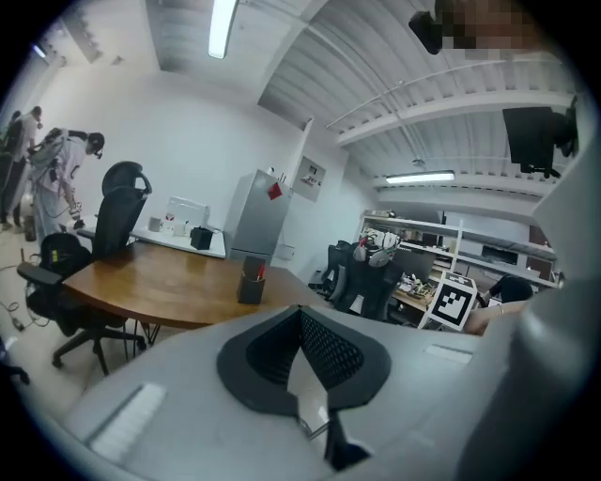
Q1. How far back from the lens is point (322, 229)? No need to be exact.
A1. Approx. 2.5 metres

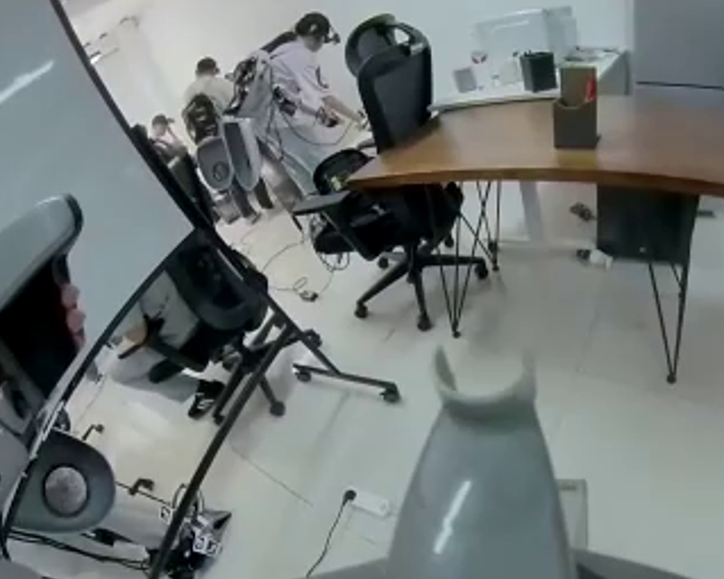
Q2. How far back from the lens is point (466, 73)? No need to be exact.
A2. Approx. 1.3 metres

